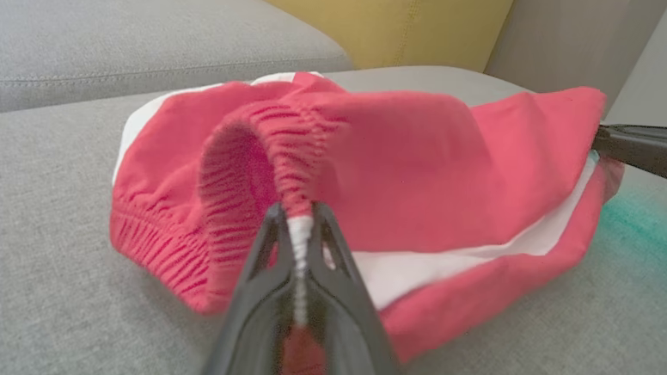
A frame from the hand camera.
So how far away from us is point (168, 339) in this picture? 6.0 inches
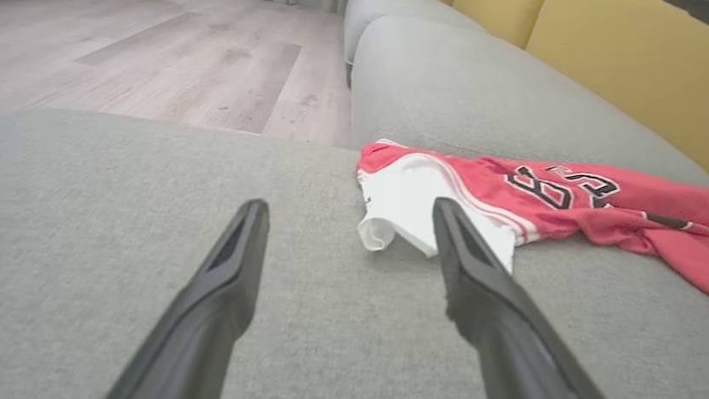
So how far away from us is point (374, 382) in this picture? 7.7 inches
